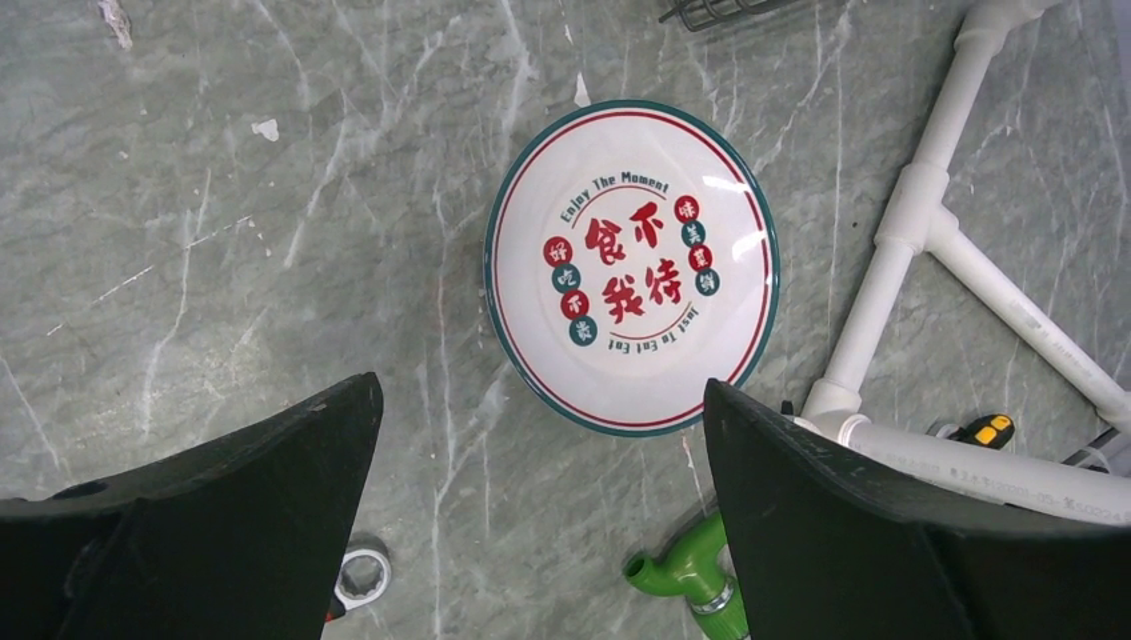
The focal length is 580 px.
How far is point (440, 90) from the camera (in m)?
0.319
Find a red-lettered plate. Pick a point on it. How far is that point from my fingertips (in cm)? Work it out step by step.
Where the fingertips would meet: at (540, 391), depth ≈ 14.9 cm
Red-lettered plate: at (630, 266), depth ≈ 36.0 cm
Ahead = object depth - fingertip depth = 36.0 - 14.9 = 21.1 cm
Right of the fingertips ≈ 4.7 cm
Down from the fingertips ≈ -5.3 cm
Straight-line distance = √(ahead² + right² + down²) = √(21.1² + 4.7² + (-5.3)²) = 22.3 cm
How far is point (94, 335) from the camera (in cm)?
26.1
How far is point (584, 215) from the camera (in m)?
0.348
